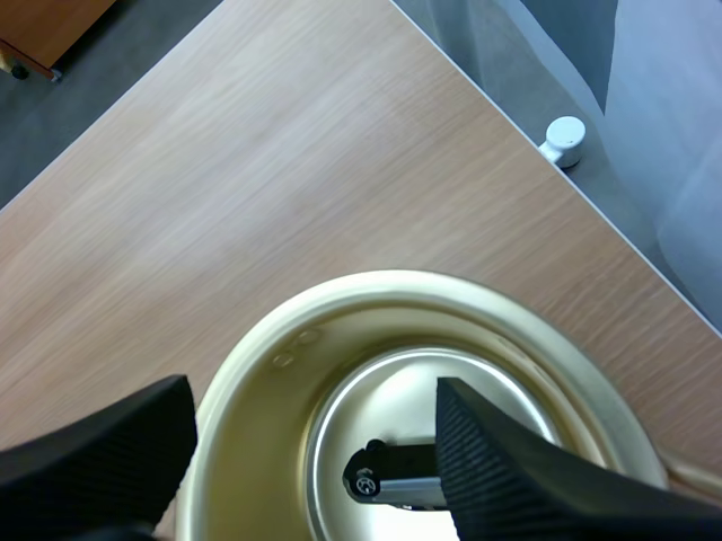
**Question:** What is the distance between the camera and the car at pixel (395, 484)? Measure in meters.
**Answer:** 0.180 m

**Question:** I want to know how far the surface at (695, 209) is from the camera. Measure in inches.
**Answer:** 7.3 in

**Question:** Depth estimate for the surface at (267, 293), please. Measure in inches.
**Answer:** 9.5 in

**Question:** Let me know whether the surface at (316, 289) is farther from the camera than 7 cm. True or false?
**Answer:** true

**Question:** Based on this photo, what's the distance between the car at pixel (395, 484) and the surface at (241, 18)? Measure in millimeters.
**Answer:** 308 mm

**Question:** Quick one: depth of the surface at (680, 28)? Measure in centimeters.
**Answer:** 15.3 cm

